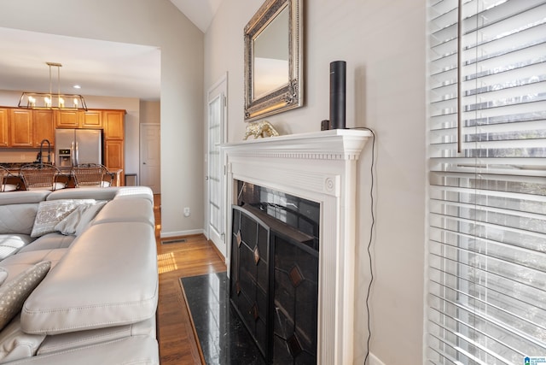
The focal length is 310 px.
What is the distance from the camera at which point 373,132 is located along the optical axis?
3.95 feet

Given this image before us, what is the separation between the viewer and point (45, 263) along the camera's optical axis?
1164mm

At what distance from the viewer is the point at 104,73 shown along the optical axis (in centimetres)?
546

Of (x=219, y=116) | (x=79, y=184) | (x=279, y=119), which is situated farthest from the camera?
(x=79, y=184)

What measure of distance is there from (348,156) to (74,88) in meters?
7.47

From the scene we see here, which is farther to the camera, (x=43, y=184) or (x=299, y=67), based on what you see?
(x=43, y=184)

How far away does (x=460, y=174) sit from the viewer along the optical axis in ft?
2.97

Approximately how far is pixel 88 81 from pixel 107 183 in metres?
2.67

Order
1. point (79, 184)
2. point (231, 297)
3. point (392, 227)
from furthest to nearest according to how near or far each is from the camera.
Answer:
point (79, 184) → point (231, 297) → point (392, 227)

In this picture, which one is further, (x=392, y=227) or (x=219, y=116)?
(x=219, y=116)

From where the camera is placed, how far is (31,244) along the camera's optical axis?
8.09 ft

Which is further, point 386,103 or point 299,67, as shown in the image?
point 299,67

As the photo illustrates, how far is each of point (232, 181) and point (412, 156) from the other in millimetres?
1971

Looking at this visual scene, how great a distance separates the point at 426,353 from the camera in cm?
102

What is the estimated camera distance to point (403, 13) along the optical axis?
3.49 ft

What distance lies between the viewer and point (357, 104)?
1292mm

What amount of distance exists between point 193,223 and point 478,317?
4094mm

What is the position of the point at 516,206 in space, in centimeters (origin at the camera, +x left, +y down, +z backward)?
(-64, 6, -81)

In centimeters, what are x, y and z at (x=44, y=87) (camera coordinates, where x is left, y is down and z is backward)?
(487, -202, -659)

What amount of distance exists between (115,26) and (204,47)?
44.7 inches

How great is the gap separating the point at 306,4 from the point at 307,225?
1.20 m

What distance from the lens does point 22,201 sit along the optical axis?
2.84 m

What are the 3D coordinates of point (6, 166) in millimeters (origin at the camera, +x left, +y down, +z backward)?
(5368, -326, -6219)
